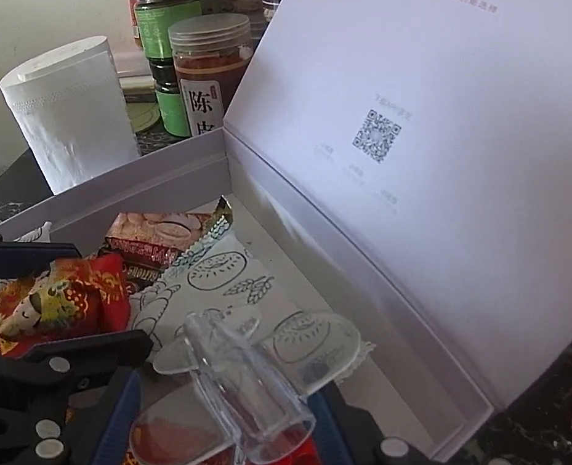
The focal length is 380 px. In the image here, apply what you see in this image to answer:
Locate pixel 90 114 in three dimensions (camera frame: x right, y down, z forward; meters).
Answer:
(-0.113, -0.075, 0.198)

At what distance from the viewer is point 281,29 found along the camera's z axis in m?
0.207

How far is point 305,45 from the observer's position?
193 mm

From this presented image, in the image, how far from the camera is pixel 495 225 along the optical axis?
121 mm

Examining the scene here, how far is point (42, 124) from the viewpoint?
191 mm

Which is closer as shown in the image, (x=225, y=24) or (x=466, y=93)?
(x=466, y=93)

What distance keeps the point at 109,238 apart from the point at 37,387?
118 millimetres

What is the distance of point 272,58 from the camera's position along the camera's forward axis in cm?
21.1

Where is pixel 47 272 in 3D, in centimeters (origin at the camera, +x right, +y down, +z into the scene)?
(-11.0, 1.7, 15.0)

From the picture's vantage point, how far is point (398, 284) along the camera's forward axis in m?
0.150

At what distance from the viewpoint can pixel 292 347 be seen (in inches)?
5.50

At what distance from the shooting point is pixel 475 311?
0.125 m

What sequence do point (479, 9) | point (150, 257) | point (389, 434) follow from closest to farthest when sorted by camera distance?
point (479, 9) < point (389, 434) < point (150, 257)

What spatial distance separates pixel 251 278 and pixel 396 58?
11.9cm

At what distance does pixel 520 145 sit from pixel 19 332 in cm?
20.7

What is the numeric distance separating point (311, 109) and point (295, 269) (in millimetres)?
93

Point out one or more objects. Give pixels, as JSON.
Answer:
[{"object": "clear plastic toy plane", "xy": [255, 392]}]

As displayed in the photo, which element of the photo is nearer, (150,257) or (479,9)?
(479,9)
